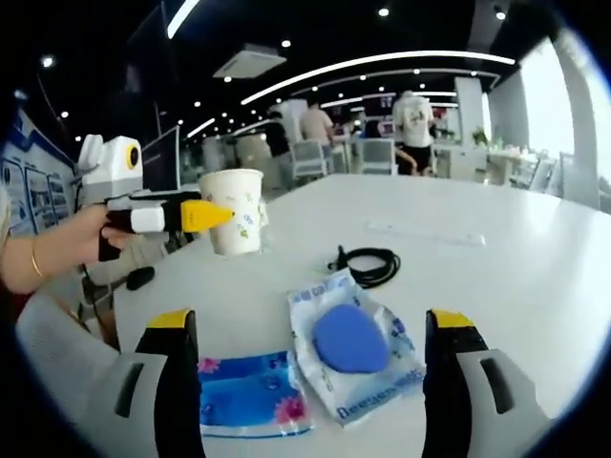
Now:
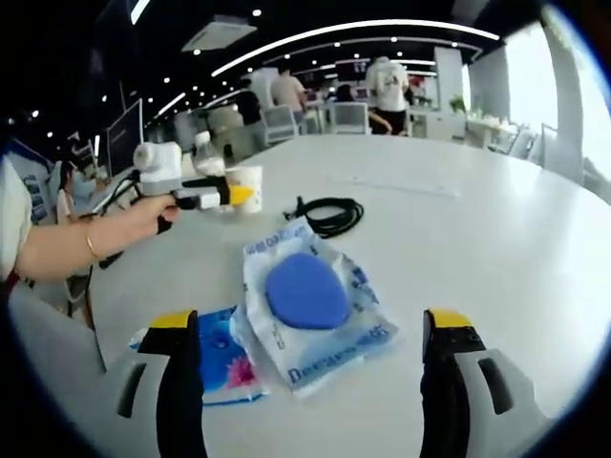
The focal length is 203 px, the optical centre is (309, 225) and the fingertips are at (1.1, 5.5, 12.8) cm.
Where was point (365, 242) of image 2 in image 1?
[403, 294]
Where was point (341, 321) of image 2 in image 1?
[382, 365]
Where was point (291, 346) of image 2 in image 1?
[339, 388]
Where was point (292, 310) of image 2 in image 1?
[338, 355]
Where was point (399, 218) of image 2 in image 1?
[432, 268]
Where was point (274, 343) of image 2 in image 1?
[324, 385]
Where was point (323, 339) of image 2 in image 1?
[366, 381]
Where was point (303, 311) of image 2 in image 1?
[348, 356]
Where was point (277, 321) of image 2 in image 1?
[325, 366]
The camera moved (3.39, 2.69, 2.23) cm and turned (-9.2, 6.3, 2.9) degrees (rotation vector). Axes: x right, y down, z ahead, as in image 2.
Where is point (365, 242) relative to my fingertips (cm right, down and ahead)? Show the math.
In image 1: (403, 294)
Lens distortion: too large to triangulate
Estimated depth ≈ 26.7 cm
Right of the camera ≈ 7.5 cm
Down from the camera ≈ 2.4 cm
Offset = (right, down, depth) − fingertips = (7.5, 2.4, 26.7) − (1.1, 5.5, 12.8) = (6.4, -3.1, 13.9) cm
Would the fingertips close on that exact spot? no
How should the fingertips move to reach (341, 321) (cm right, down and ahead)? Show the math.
In image 1: (382, 365)
Lens distortion: too large to triangulate
Estimated depth ≈ 16.8 cm
Right of the camera ≈ 2.9 cm
Down from the camera ≈ 8.7 cm
Offset = (right, down, depth) − fingertips = (2.9, 8.7, 16.8) − (1.1, 5.5, 12.8) = (1.8, 3.2, 4.0) cm
Would the fingertips close on that exact spot? no
